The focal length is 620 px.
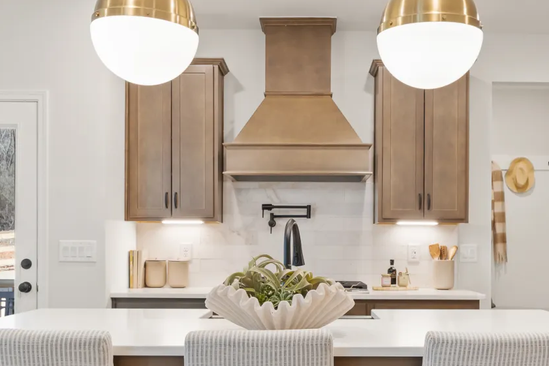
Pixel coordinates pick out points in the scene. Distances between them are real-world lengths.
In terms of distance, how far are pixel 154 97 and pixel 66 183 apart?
81 cm

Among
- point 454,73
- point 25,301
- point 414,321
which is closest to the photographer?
point 454,73

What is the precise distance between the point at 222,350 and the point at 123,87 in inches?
107

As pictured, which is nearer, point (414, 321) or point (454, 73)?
point (454, 73)

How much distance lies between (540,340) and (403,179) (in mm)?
2530

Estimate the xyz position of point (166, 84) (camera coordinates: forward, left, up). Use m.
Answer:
(4.18, 0.70, 0.64)

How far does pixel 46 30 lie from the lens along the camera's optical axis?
12.9ft

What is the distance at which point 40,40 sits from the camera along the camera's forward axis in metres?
3.93

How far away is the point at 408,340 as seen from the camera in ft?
6.07

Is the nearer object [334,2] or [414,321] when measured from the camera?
[414,321]

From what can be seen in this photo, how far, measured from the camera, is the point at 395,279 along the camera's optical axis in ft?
13.8

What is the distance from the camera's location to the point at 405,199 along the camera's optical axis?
13.3 ft

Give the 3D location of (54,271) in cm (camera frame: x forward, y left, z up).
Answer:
(377, 131, -54)

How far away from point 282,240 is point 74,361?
279 centimetres

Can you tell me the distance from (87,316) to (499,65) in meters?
3.35

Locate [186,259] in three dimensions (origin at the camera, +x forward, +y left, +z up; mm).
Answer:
(4442, 625, -552)

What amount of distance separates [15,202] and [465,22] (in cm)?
302

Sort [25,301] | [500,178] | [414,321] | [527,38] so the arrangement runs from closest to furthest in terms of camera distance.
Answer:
1. [414,321]
2. [25,301]
3. [527,38]
4. [500,178]

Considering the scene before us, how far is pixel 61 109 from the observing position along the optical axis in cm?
388

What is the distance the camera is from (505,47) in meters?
4.43

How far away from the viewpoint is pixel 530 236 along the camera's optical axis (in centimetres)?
598

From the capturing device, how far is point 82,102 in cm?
388

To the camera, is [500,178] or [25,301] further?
[500,178]
